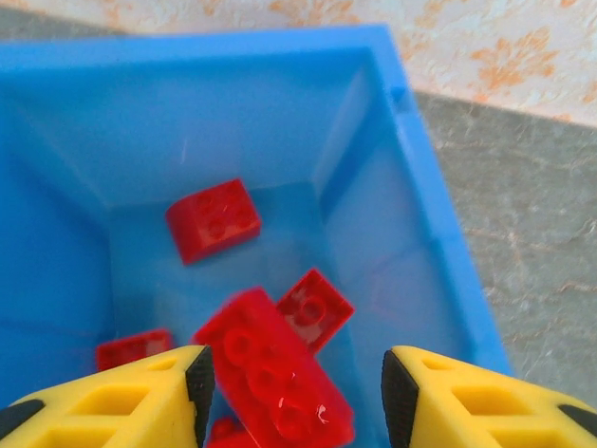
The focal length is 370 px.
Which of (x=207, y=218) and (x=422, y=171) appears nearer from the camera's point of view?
(x=422, y=171)

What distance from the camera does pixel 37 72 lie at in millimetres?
119

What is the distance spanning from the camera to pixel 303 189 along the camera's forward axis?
235mm

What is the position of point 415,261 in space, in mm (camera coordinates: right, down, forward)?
(42, 14, 135)

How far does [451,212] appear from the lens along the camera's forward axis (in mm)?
125

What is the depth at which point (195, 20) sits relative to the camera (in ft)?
0.858

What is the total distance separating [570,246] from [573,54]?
5.09 inches

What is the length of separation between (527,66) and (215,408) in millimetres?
296

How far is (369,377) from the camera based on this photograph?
0.189 m

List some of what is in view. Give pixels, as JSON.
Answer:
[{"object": "long red brick", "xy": [270, 377]}]

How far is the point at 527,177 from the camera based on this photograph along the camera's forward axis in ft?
0.903

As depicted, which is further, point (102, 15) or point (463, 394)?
point (102, 15)

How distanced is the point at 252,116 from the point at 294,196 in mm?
79

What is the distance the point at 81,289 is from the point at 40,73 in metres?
0.090

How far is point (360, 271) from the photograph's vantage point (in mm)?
185

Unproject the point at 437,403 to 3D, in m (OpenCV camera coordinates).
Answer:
(0.024, 0.031, 0.064)

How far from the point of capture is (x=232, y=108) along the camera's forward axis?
6.16 inches
